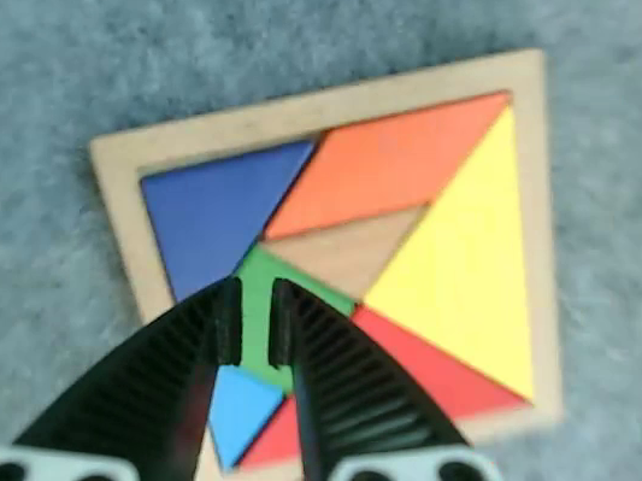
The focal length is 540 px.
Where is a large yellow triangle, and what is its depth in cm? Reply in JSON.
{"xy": [451, 285], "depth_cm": 15.7}
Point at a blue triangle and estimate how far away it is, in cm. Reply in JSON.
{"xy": [245, 402], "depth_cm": 16.2}
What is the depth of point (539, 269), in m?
0.159
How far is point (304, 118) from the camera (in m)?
0.141
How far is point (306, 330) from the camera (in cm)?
10.8
